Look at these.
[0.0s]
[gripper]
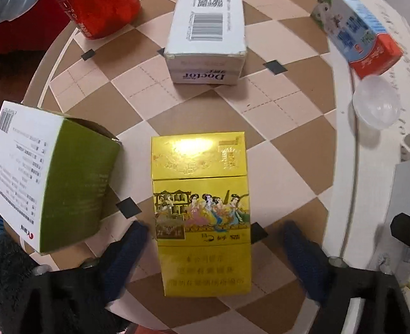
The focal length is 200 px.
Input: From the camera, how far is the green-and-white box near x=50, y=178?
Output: About 2.2 inches.
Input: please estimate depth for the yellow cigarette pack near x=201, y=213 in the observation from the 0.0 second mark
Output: About 4.0 inches.
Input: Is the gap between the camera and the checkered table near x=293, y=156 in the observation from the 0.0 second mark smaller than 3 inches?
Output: No.
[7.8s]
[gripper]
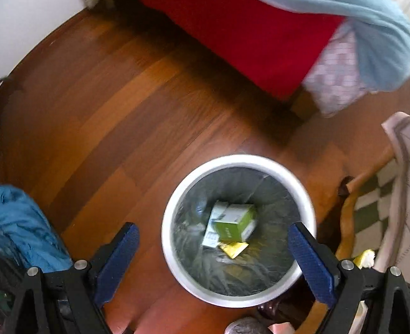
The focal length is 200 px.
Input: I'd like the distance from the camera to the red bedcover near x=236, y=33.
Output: About 18.5 inches.
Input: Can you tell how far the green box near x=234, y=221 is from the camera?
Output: About 17.2 inches.
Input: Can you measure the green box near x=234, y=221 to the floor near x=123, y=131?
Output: About 18.3 inches.
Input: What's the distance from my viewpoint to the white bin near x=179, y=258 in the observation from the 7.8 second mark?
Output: About 11.2 inches.
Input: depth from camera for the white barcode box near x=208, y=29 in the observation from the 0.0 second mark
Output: About 3.2 inches.
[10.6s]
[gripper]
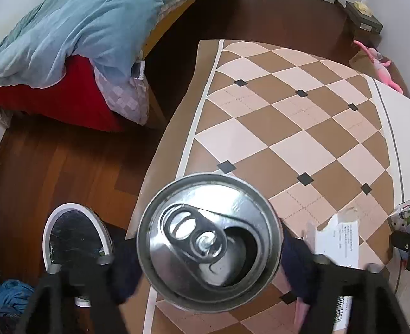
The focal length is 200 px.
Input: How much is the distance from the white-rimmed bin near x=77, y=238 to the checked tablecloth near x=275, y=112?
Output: About 23.4 inches.
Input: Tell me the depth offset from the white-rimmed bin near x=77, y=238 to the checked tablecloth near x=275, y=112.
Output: About -9.6 inches.
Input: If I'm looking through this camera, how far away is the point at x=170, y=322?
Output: About 5.6 inches.
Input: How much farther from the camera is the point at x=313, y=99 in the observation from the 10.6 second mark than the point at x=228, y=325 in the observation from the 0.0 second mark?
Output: 4.8 inches.
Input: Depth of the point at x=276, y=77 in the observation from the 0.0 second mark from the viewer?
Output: About 4.4 inches.
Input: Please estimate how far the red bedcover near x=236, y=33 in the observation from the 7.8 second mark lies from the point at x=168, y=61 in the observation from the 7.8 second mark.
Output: About 13.4 inches.
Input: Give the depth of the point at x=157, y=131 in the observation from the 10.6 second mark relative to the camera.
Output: About 29.7 inches.
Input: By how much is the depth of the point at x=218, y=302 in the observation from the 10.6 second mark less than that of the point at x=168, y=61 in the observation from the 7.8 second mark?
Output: 25.1 inches.
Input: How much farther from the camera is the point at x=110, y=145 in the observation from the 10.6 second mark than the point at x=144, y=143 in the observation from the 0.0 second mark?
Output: 25.7 inches.
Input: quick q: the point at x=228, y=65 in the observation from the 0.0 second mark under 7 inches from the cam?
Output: Yes.
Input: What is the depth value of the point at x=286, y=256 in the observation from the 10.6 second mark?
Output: About 3.3 inches.
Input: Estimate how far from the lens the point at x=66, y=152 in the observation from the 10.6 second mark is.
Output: About 31.1 inches.
